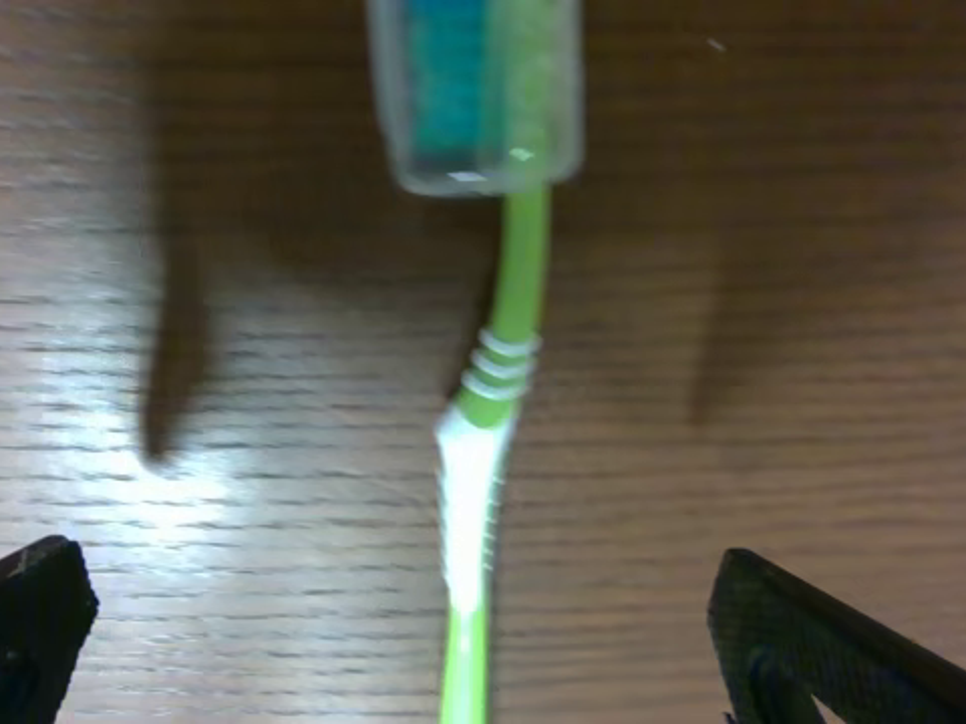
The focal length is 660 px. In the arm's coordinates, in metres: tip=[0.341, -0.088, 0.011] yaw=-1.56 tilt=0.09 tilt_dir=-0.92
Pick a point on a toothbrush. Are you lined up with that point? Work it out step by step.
Toothbrush: at (473, 57)
Spot straight below the gripper: (380, 504)
Error right in the image ≈ 0.012 m
Error up in the image ≈ 0.073 m
Image right, in the arm's axes = (cos(yaw), sin(yaw)) = (cos(-1.56), sin(-1.56)) = (0.011, -1.000)
Image up, in the arm's axes = (-sin(yaw), cos(yaw)) = (1.000, 0.011)
Move = error right × image right + error up × image up = 0.012 × (0.011, -1.000) + 0.073 × (1.000, 0.011) = (0.073, -0.011) m
Goal = tip + move = (0.341, -0.088) + (0.073, -0.011) = (0.414, -0.099) m
Length of the move = √(0.073² + (-0.011)²) = 0.074 m
Lined up (within 0.02 m)? 0.074 ≥ 0.02, so no
